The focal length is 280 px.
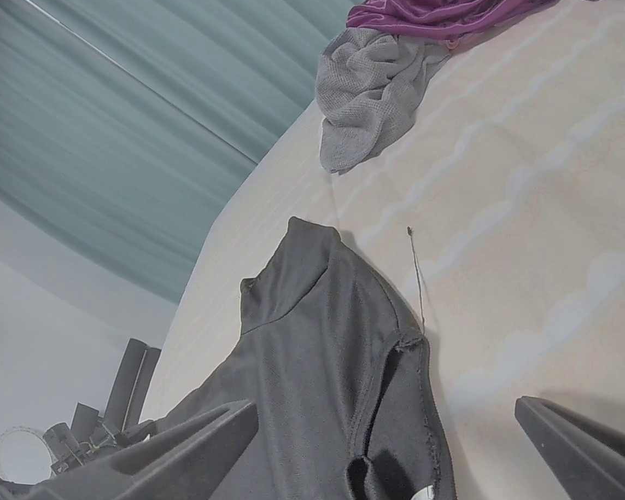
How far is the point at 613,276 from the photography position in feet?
0.24

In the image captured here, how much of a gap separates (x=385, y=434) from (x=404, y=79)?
1.192 feet

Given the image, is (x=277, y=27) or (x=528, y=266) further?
(x=277, y=27)

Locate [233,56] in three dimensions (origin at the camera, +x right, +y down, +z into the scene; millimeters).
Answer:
(-436, -960, 1286)

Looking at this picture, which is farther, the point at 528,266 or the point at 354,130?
the point at 354,130

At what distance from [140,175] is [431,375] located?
2.07 metres

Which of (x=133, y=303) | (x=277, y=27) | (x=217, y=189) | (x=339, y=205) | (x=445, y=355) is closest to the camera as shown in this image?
(x=445, y=355)

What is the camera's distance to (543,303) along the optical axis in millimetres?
96

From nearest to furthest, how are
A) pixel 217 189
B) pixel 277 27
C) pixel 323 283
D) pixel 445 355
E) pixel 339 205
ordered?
pixel 445 355 < pixel 323 283 < pixel 339 205 < pixel 277 27 < pixel 217 189

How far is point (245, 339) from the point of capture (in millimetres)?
339

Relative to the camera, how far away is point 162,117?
4.905 feet

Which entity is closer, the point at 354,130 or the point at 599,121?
the point at 599,121

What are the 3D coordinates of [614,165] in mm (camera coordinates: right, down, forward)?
(147, -47, 88)

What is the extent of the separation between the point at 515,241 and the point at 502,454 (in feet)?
0.34

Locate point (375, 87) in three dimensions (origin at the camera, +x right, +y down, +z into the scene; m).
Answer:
(0.066, -0.192, 0.303)

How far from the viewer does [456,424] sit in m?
0.10

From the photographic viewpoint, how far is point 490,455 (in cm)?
8.3

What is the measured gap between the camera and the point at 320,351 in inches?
8.09

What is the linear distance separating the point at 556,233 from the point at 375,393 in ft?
0.42

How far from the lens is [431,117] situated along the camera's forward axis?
0.858ft

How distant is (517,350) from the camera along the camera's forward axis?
0.10 metres

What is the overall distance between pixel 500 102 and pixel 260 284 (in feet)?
1.10

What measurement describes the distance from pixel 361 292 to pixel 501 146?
14.4 cm
